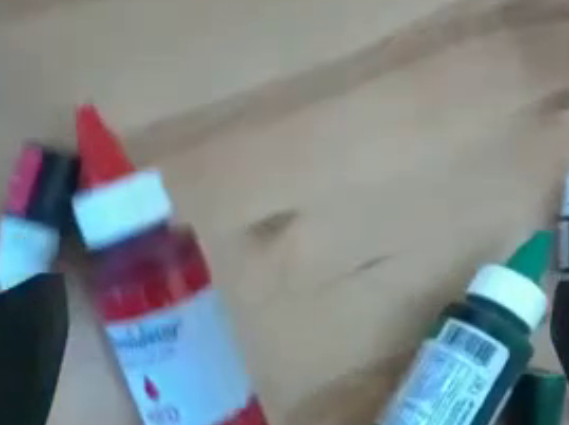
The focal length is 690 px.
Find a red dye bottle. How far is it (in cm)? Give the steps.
Pixel: (163, 313)
Endpoints: (103, 319), (208, 279)
Apparent span = sqrt((208 - 103)**2 + (319 - 279)**2) = 112 px
True span ~ 3.2 cm
Depth = focal length * true span / apparent span = 690 * 3.2 / 112 = 19.7 cm
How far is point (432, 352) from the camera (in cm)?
24.0
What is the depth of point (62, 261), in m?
0.214
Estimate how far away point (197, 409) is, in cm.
19.4
